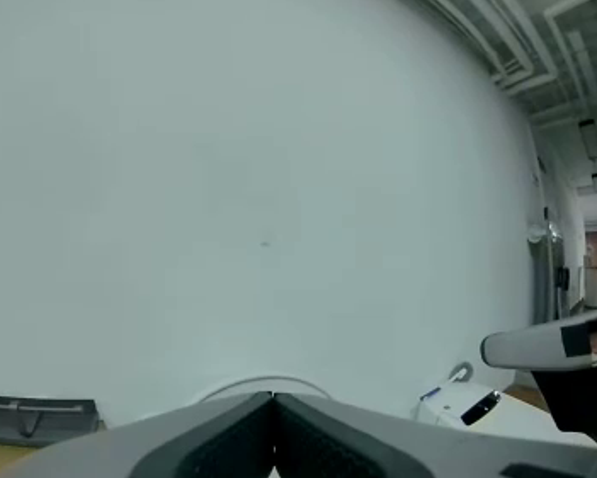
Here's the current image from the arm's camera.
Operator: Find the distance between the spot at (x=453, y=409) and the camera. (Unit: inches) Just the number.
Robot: 27.3
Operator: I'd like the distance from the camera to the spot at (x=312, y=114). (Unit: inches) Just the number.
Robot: 28.8
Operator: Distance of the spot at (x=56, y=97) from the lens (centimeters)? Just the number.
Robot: 41.2
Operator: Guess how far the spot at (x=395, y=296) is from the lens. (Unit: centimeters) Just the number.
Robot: 80.9
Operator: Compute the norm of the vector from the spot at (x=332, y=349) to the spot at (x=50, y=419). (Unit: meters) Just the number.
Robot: 0.714
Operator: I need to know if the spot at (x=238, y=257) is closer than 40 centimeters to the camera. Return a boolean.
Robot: False
